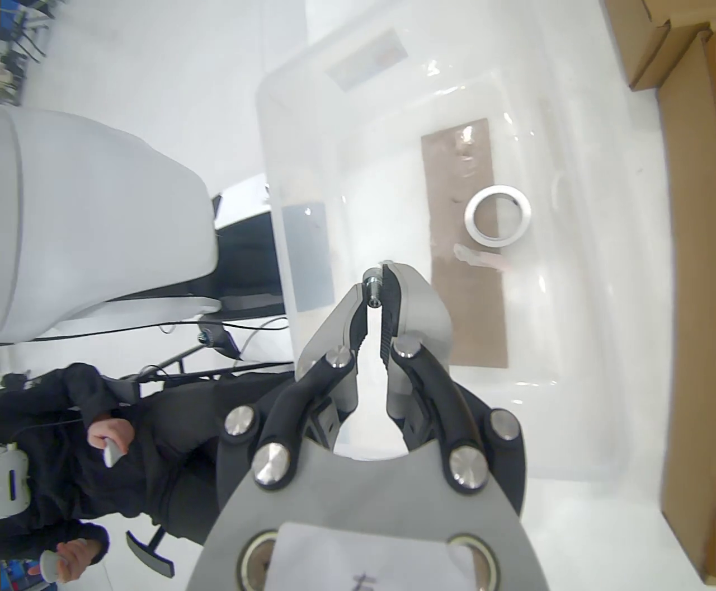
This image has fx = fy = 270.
measured distance the small metal bolt at [372, 291] to point [127, 40] = 306.4 cm
the small metal bolt at [372, 291] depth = 12.3 cm
point [127, 40] camera range = 176.3 cm
camera depth of the brown card strip at [469, 314] = 23.9 cm
point [456, 277] camera range = 24.3 cm
estimated depth of point [651, 234] = 18.5 cm
the brown card strip at [469, 314] ↔ point [651, 234] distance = 14.1 cm
